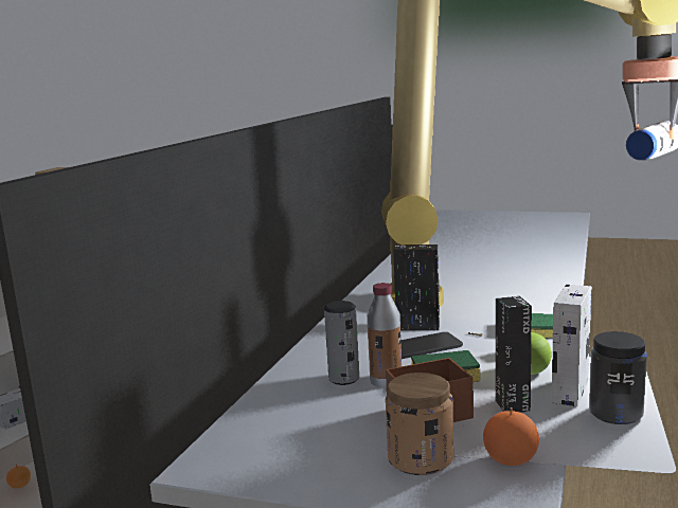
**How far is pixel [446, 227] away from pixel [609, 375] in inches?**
51.6 in

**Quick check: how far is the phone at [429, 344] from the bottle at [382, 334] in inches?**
7.8 in

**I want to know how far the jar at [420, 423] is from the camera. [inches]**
36.2 in

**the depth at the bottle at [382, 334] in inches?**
46.6 in

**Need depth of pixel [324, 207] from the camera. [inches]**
77.6 in

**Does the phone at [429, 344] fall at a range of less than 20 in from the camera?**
no

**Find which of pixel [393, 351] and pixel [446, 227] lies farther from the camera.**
pixel [446, 227]

